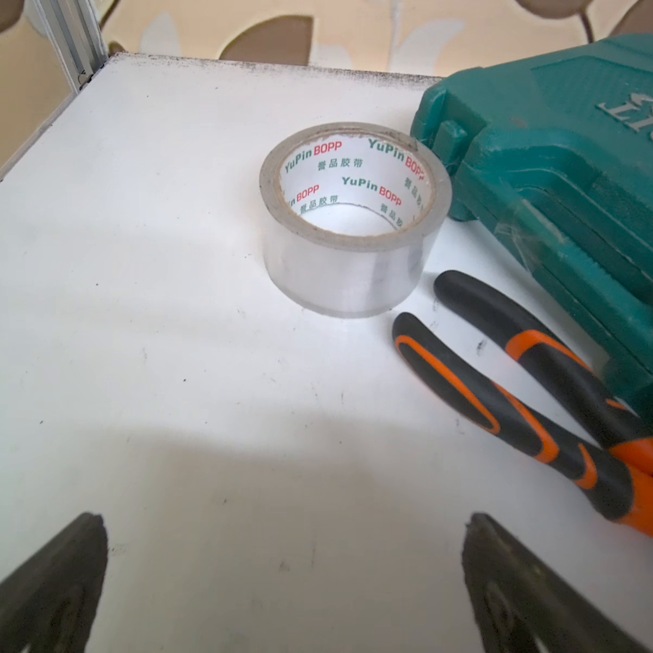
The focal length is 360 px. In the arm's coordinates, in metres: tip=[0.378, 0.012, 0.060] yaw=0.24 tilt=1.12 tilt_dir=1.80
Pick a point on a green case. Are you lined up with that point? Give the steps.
Green case: pixel (646, 227)
Where the gripper would land if lowered vertically: (282, 556)
Gap right in the image ~ 0.163 m
Gap up in the image ~ 0.114 m
Image right, in the arm's axes = (cos(yaw), sin(yaw)) = (cos(0.24), sin(0.24)) = (0.971, 0.238)
Image up, in the arm's axes = (-sin(yaw), cos(yaw)) = (-0.238, 0.971)
Move = gap right * image right + gap up * image up = 0.163 * (0.971, 0.238) + 0.114 * (-0.238, 0.971) = (0.131, 0.149) m
Target = tip + move = (0.378, 0.012) + (0.131, 0.149) = (0.509, 0.161) m
Length of the move = sqrt(0.131**2 + 0.149**2) = 0.198 m
Lined up (within 0.02 m)? 0.198 >= 0.02, so no
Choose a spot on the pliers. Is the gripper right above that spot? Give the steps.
Pliers: pixel (577, 386)
Where the gripper would land if lowered vertically: (282, 556)
Gap right in the image ~ 0.124 m
Gap up in the image ~ 0.056 m
Image right, in the arm's axes = (cos(yaw), sin(yaw)) = (cos(0.24), sin(0.24)) = (0.971, 0.238)
Image up, in the arm's axes = (-sin(yaw), cos(yaw)) = (-0.238, 0.971)
Move = gap right * image right + gap up * image up = 0.124 * (0.971, 0.238) + 0.056 * (-0.238, 0.971) = (0.107, 0.084) m
Target = tip + move = (0.378, 0.012) + (0.107, 0.084) = (0.485, 0.096) m
Length of the move = sqrt(0.107**2 + 0.084**2) = 0.136 m
Lined up (within 0.02 m)? 0.136 >= 0.02, so no
